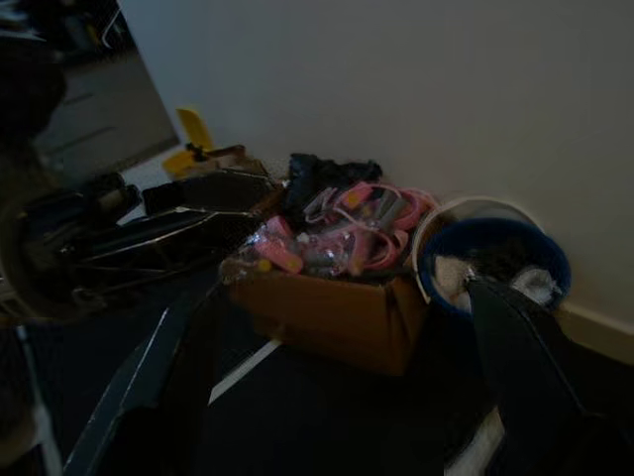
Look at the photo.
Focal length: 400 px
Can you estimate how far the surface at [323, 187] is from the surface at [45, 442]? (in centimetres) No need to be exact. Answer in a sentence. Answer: The vector from the surface at [45, 442] to the surface at [323, 187] has a length of 102 centimeters.
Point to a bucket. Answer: [495, 260]
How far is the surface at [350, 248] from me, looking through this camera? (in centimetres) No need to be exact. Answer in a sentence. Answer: The range from the camera to the surface at [350, 248] is 84 centimeters.
